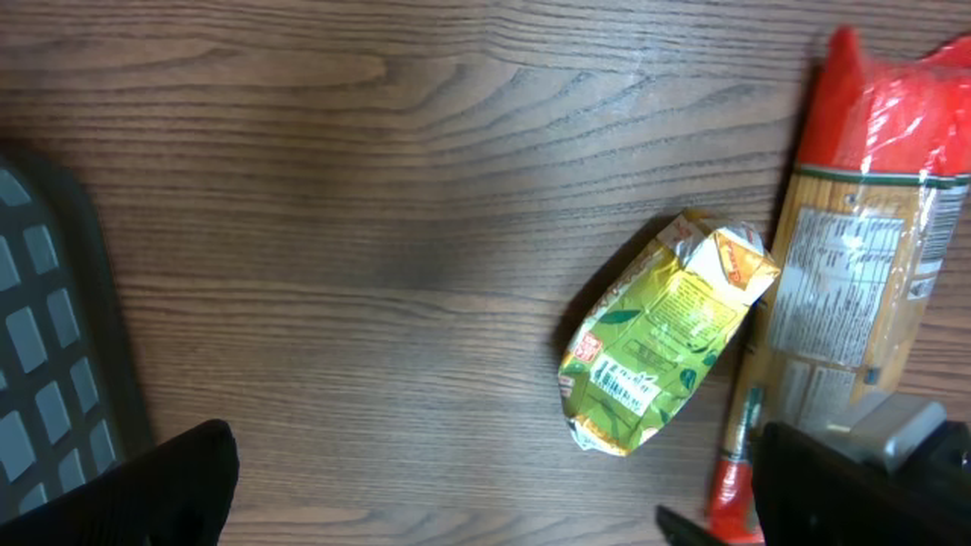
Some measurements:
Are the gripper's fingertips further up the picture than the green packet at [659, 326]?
No.
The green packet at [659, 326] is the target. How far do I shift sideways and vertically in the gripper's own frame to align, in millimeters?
It's 85 mm to the right and 59 mm down.
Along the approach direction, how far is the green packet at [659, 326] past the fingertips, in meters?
0.138 m in the pointing direction.
